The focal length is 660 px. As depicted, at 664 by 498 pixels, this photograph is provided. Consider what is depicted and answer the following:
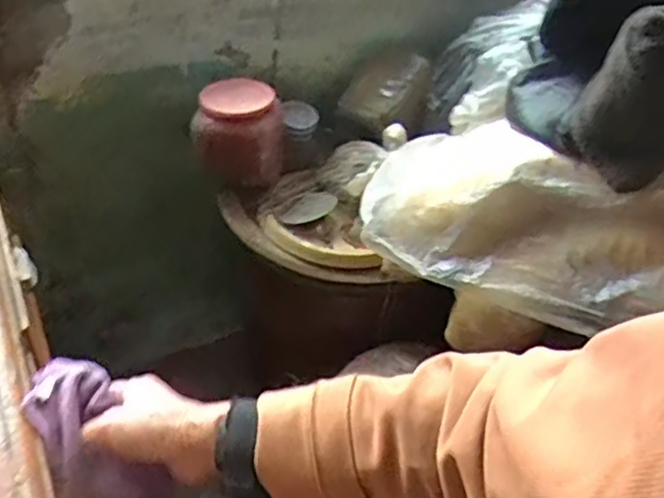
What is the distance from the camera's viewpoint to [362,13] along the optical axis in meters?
1.336

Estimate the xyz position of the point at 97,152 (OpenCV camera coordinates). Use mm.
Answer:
(-452, -185, 1282)

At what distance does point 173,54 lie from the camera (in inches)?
46.30

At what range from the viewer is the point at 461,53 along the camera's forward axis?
1.217 meters

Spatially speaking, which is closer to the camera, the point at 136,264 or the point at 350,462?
the point at 350,462

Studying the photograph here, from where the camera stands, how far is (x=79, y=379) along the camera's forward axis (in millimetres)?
486

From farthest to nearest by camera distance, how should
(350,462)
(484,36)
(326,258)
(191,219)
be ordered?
(191,219) → (484,36) → (326,258) → (350,462)

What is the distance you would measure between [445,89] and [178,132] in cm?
51.4

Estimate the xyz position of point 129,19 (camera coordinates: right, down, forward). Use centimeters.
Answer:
(-33.7, -38.2, 110.6)

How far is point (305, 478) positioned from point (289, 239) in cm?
69.3

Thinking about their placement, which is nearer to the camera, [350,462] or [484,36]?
[350,462]

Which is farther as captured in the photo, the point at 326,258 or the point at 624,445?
the point at 326,258

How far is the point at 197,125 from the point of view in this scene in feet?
3.532

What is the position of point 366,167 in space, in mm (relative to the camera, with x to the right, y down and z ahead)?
(59, -137, 1123)

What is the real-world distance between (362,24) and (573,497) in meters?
1.249

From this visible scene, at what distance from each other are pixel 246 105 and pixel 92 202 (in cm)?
46.7

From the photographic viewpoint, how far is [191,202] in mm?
1362

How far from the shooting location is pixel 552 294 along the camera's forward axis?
2.697 feet

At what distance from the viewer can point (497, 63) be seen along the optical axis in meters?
1.096

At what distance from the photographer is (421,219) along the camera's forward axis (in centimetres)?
91.9

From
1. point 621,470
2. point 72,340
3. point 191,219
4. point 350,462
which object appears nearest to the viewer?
point 621,470

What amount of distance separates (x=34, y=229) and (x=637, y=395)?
53.53 inches

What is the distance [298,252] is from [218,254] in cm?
41.6
